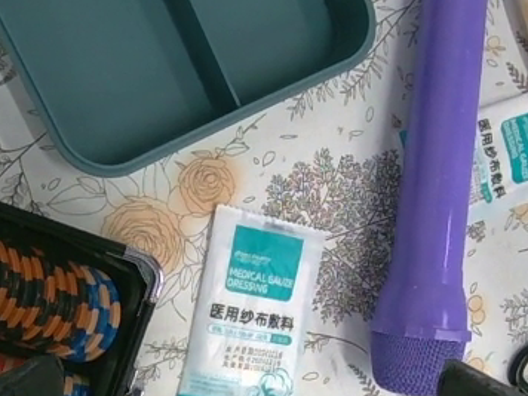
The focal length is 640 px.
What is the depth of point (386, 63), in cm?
32.6
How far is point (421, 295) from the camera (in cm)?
30.0
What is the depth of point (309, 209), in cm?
32.0
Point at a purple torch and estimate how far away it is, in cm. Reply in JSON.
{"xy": [421, 334], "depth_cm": 29.4}
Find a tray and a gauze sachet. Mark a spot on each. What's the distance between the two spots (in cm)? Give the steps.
Tray: at (172, 25), depth ~ 29.0 cm
Gauze sachet: at (260, 278), depth ~ 31.2 cm
Difference in the image plane ~ 12.1 cm
Depth difference = 31.2 - 29.0 = 2.2 cm
Distance = sqrt(difference in the image plane**2 + depth difference**2) = sqrt(12.1**2 + 2.2**2) = 12.3 cm
